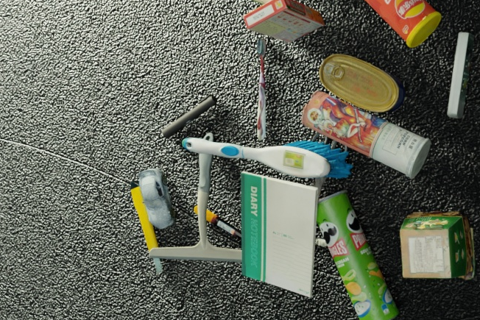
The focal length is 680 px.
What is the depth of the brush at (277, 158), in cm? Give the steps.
Edge pixels: (185, 149), (347, 162)
Actual span across the line of sight ~ 28.7 cm
Span in the image = sqrt((347 - 185)**2 + (162 - 149)**2) = 163 px
Depth = focal length * actual span / span in the image = 680 * 28.7 / 163 = 119.7 cm
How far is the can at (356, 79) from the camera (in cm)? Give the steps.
Edge pixels: (320, 65), (401, 102)
Actual span across the line of sight ~ 15.2 cm
Span in the image = sqrt((401 - 320)**2 + (102 - 65)**2) = 89 px
Depth = focal length * actual span / span in the image = 680 * 15.2 / 89 = 116.1 cm
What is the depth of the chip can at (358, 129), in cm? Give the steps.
Edge pixels: (306, 103), (424, 161)
Actual span across the line of sight ~ 22.3 cm
Span in the image = sqrt((424 - 306)**2 + (161 - 103)**2) = 131 px
Depth = focal length * actual span / span in the image = 680 * 22.3 / 131 = 115.8 cm
